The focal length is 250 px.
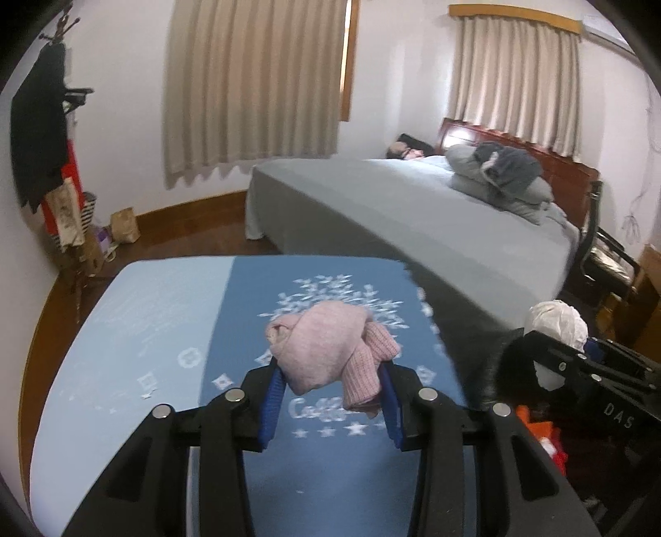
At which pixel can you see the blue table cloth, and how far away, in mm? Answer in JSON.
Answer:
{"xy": [165, 331], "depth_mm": 300}

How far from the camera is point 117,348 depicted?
256 mm

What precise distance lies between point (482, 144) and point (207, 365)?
1714 millimetres

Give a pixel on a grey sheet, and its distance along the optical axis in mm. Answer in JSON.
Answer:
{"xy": [434, 215], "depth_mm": 893}

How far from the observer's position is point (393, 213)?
33.43 inches

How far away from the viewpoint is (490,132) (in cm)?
180.2

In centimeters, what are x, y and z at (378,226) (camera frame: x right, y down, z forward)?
(15.6, -18.0, 79.7)

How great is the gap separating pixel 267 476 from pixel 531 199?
1.643 m

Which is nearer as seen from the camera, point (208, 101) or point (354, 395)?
point (354, 395)

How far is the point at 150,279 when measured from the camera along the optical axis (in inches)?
15.21

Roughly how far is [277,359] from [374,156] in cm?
294.5

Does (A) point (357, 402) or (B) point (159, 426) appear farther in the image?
(A) point (357, 402)

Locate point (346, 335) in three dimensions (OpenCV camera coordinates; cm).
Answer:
(0.7, 2.2, 10.2)

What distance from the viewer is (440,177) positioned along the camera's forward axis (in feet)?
5.687

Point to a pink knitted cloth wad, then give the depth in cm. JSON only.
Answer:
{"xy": [331, 351], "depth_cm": 9.9}

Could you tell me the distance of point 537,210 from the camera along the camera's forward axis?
108.3 centimetres

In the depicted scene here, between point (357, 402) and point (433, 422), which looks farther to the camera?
point (357, 402)

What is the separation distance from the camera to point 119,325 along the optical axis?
0.289m

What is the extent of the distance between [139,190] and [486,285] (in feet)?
7.190

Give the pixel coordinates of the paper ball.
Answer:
(558,322)

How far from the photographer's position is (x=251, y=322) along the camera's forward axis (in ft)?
1.102
